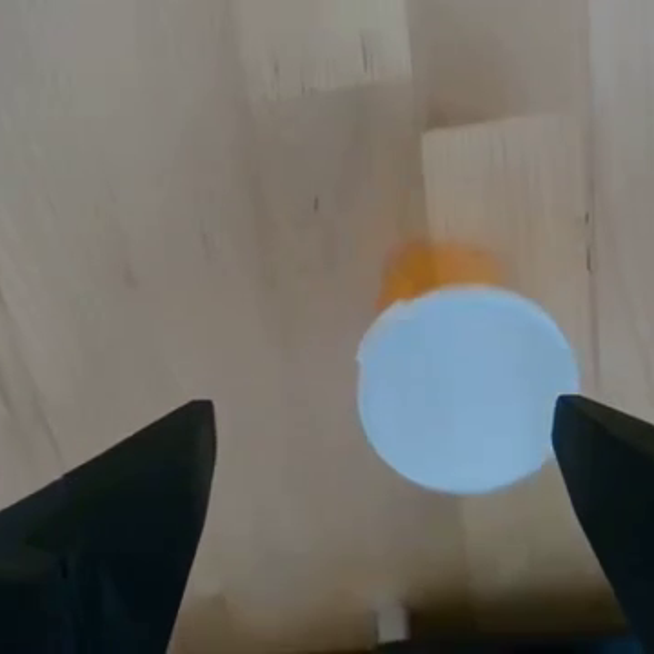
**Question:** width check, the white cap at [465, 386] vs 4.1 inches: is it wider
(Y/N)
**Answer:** N

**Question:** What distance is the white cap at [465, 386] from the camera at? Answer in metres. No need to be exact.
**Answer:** 0.11 metres

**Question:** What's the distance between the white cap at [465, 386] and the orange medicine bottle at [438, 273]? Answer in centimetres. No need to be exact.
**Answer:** 7 centimetres

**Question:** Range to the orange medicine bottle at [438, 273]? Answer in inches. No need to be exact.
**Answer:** 7 inches

